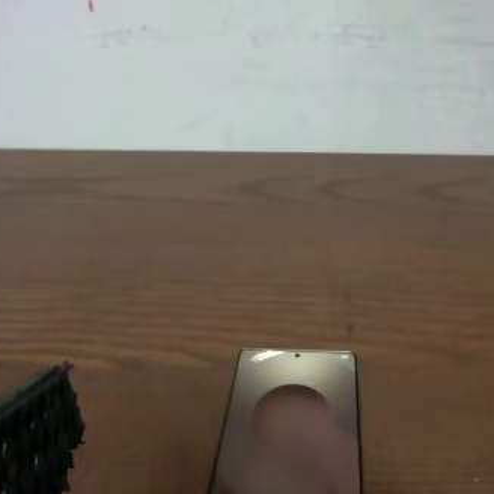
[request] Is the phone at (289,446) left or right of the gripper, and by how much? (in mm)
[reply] Left: 15 millimetres
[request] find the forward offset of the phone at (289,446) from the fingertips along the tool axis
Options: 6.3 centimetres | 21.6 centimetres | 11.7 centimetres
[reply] 11.7 centimetres
